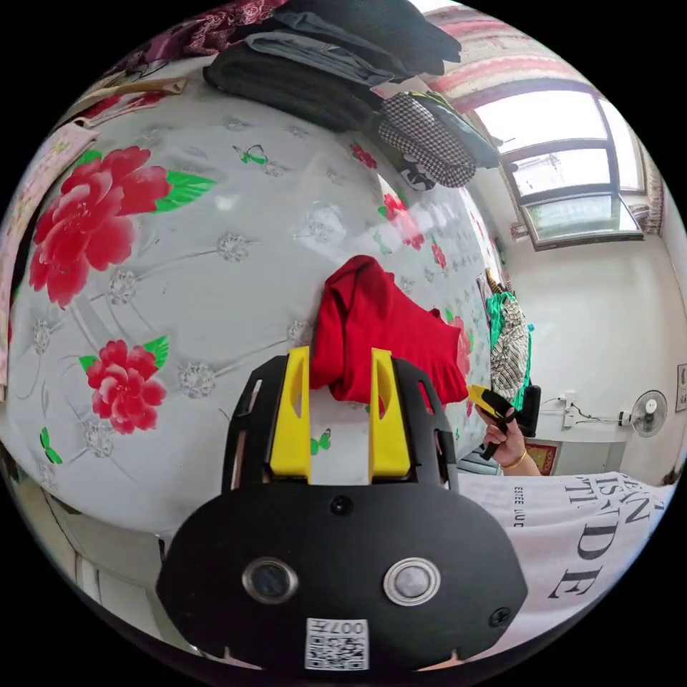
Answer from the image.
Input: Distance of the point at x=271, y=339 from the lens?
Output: 20.1 centimetres
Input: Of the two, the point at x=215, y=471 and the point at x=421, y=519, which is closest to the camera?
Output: the point at x=421, y=519
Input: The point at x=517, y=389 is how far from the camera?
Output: 81.1 centimetres
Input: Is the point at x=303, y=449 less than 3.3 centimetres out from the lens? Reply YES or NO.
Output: NO
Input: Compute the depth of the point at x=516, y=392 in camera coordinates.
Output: 81.0 centimetres
